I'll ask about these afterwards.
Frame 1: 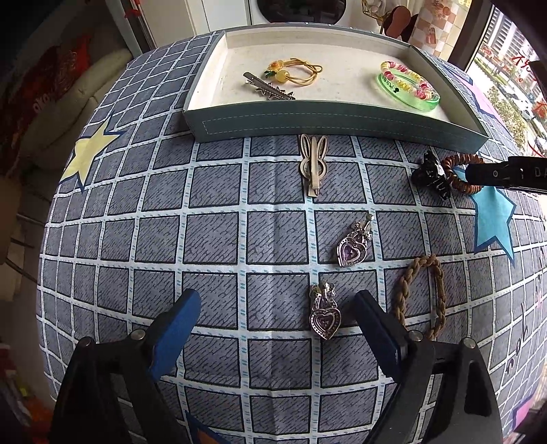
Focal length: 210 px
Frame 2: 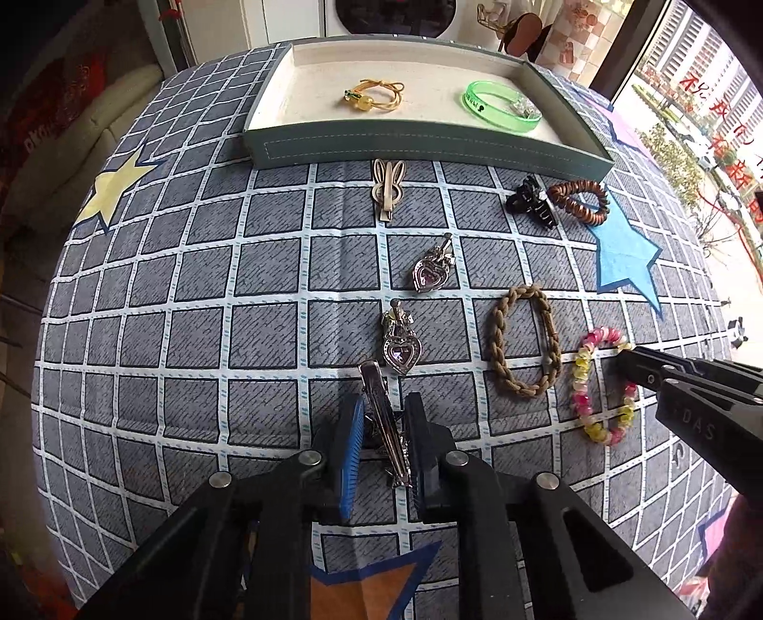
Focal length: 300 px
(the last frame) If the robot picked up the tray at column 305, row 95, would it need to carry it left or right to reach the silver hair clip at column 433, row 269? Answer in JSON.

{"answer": "right"}

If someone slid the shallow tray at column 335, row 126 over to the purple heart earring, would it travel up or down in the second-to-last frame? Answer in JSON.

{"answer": "down"}

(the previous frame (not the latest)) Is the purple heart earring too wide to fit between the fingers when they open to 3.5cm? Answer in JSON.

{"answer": false}

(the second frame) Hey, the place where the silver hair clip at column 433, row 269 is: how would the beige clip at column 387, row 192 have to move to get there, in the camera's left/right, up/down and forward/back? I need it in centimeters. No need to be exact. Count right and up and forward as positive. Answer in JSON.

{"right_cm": 2, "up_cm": -5, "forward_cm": -1}

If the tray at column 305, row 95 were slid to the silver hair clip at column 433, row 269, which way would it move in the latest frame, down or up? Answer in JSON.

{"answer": "down"}

